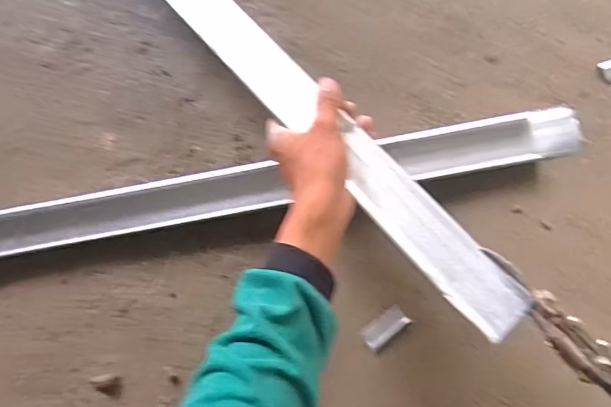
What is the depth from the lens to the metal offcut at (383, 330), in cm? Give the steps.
Edge pixels: (366, 346), (403, 312)
Actual size across the view ≈ 5.2 cm
Size in pixels = √((403 − 366)² + (346 − 312)²) = 50 px
Focal length ≈ 460 px
Depth = focal length × actual size ÷ size in pixels = 460 × 5.2 ÷ 50 = 47.8 cm
